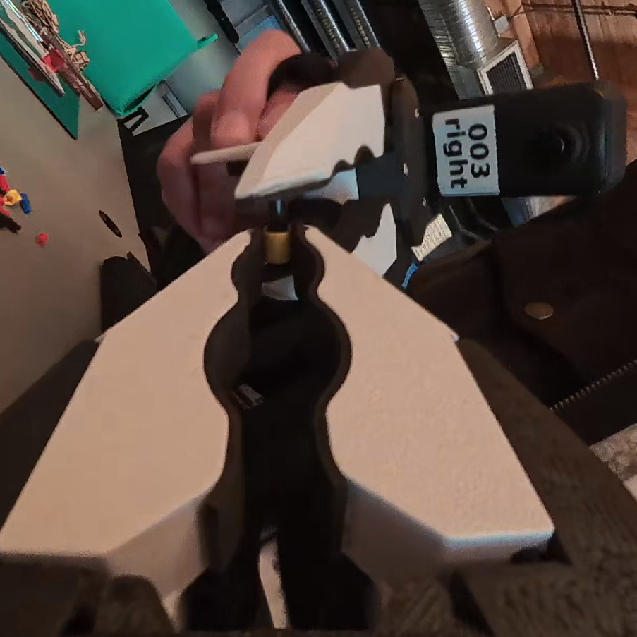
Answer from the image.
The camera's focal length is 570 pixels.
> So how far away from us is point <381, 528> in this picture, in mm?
71 mm
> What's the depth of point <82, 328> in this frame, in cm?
34.6 cm
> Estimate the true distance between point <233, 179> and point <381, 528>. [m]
0.176 m
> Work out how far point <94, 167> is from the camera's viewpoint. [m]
0.692 m
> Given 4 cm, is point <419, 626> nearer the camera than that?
No
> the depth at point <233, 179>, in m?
0.221 m
